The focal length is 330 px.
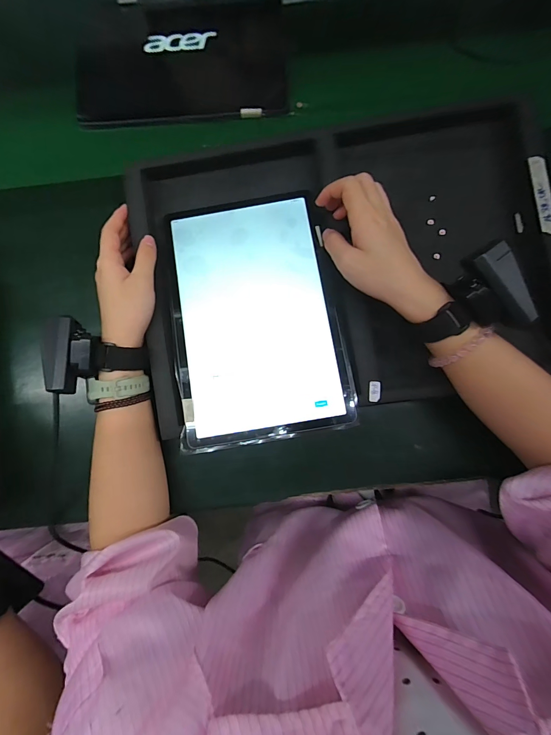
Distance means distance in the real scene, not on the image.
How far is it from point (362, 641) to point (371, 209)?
1.030ft

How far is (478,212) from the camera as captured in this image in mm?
353

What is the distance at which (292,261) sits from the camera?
0.349m

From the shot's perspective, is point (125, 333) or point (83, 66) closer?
point (125, 333)

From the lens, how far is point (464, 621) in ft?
0.752

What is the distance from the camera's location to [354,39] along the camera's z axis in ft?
1.337

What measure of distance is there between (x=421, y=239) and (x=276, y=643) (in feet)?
1.296

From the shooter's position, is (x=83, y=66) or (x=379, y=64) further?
(x=83, y=66)

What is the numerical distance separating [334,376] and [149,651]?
25.5 cm

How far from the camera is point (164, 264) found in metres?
0.353

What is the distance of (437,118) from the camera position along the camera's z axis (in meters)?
0.341

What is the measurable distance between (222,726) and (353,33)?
65.5 cm

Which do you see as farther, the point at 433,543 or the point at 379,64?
the point at 379,64

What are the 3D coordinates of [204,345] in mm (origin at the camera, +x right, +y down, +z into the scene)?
(-73, -23, 343)

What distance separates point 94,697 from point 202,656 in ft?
0.218

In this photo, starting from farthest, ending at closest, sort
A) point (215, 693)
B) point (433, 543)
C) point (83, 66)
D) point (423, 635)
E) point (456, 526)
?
1. point (83, 66)
2. point (456, 526)
3. point (433, 543)
4. point (423, 635)
5. point (215, 693)

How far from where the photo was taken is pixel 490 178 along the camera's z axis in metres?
0.350

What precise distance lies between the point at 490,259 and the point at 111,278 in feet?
1.064

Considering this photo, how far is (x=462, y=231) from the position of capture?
357 millimetres

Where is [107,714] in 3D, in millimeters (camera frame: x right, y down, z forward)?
(-97, 201, 192)

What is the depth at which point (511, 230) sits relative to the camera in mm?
359

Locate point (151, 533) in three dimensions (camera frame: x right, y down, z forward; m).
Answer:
(-0.108, 0.145, 0.289)

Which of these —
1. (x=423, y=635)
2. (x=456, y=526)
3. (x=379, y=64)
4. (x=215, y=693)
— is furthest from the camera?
(x=379, y=64)
